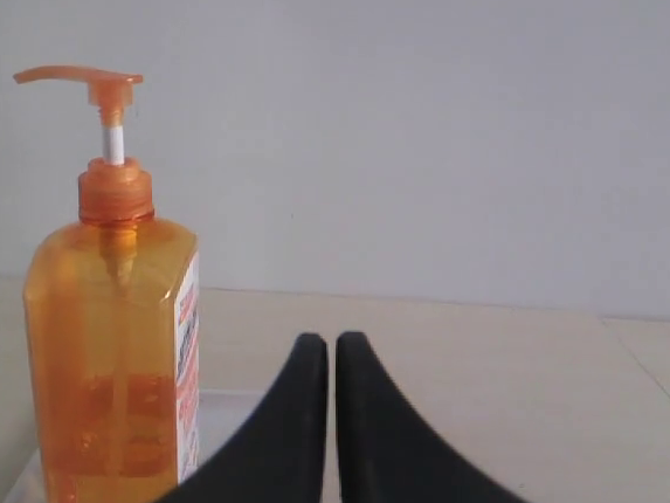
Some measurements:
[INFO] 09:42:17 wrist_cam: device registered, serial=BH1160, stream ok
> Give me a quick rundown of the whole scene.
A translucent orange pump bottle, partly filled with liquid, stands on the left on a pale surface, with something flat and whitish by its base. Two dark gripper fingers reach in from the bottom center. The background is a plain pale wall.
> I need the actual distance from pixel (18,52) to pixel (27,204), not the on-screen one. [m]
Just about 0.171 m.
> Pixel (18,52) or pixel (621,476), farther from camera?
Probably pixel (18,52).
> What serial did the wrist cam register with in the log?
BH1160
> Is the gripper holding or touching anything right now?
No, the dark fingers are nearly closed with nothing visible between them.
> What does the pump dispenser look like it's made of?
It looks like plastic.
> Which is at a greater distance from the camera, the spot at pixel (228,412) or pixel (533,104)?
Farther: pixel (533,104)
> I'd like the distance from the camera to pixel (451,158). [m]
It's 0.645 m away.
